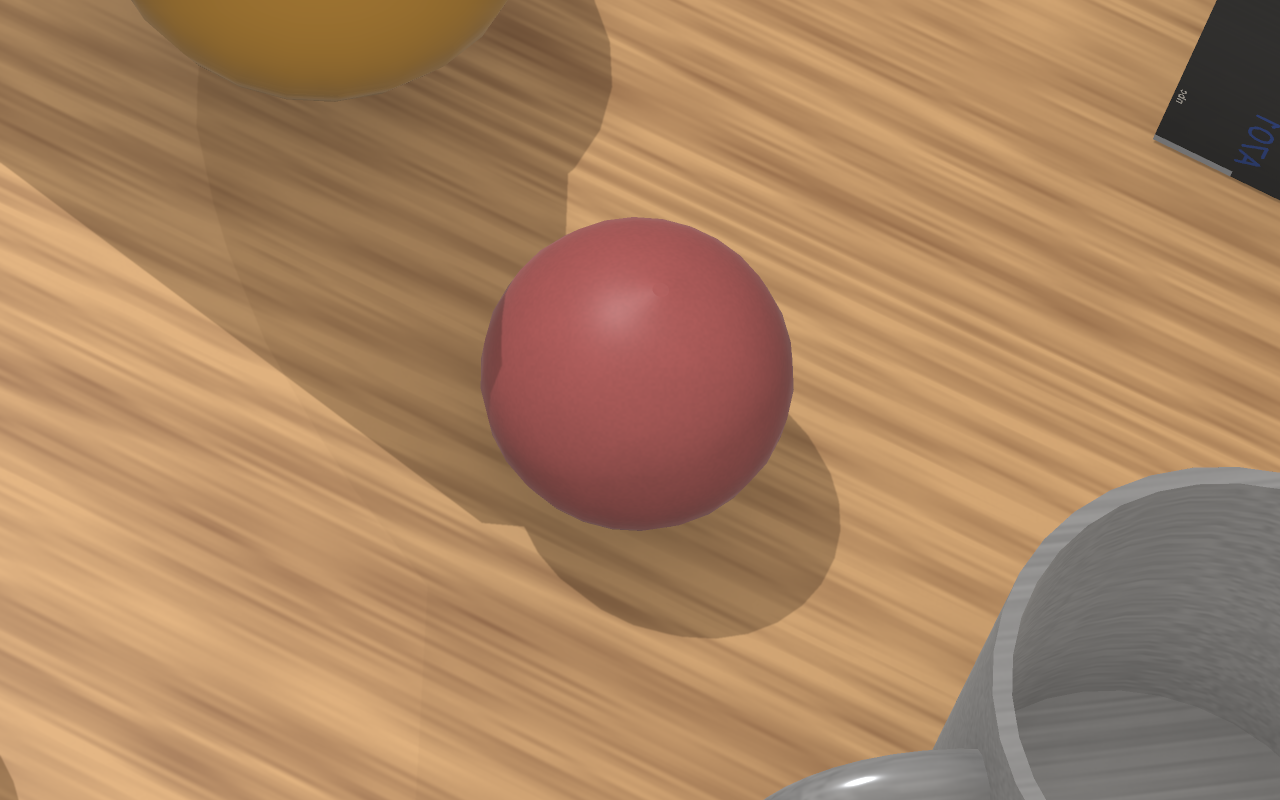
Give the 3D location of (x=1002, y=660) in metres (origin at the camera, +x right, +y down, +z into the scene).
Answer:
(0.054, 0.039, 0.550)

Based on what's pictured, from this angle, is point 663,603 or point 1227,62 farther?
point 1227,62

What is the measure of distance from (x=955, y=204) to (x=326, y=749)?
0.542 feet

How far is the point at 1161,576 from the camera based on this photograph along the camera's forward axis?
1.961 feet

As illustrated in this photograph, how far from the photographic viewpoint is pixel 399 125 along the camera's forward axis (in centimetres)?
67.8

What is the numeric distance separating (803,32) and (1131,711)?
0.153 metres

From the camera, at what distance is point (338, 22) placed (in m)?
0.630

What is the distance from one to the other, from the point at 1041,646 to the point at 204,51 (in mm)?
180

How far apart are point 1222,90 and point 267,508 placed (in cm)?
19.5

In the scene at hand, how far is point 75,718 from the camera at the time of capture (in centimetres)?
60.7

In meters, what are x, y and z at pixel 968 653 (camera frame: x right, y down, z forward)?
(0.057, 0.044, 0.638)

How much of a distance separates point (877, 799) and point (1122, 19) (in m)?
0.224

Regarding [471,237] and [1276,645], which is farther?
[471,237]

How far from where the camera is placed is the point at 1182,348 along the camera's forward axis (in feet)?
2.224

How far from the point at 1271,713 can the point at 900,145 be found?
13.5cm

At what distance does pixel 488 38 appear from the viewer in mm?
691

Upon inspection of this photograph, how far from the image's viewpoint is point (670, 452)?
23.74 inches

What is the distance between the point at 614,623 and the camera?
631 millimetres

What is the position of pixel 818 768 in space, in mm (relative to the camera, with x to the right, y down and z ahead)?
(30, 63, 622)

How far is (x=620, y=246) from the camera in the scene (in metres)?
0.610
